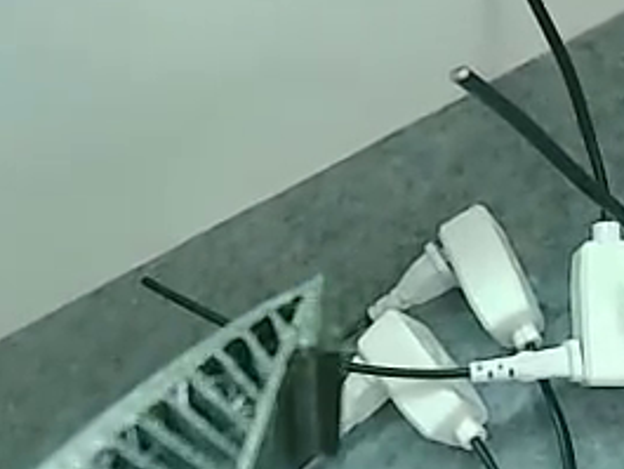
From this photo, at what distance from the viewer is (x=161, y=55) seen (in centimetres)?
41.9

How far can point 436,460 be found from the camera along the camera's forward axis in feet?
1.336

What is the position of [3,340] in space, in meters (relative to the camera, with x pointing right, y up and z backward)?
(-0.149, -0.050, -0.543)

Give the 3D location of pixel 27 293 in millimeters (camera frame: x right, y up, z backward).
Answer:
(-130, -26, -510)

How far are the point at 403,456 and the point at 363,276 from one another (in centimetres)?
8.3

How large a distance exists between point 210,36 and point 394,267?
126mm

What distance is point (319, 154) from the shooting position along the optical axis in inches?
19.08

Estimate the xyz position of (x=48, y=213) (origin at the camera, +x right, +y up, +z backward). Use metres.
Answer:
(-0.113, 0.010, -0.473)

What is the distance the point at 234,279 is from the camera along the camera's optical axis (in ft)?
1.629

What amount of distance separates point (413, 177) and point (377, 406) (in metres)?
0.112

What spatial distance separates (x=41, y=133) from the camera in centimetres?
43.6

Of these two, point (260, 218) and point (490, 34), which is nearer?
point (490, 34)

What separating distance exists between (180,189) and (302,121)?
6.4cm

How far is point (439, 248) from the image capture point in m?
0.428

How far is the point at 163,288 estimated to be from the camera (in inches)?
20.07

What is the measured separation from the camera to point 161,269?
519 mm

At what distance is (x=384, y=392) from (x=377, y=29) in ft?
0.477

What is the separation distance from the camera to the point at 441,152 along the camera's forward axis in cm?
47.9

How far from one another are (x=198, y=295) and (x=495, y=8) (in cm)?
18.9
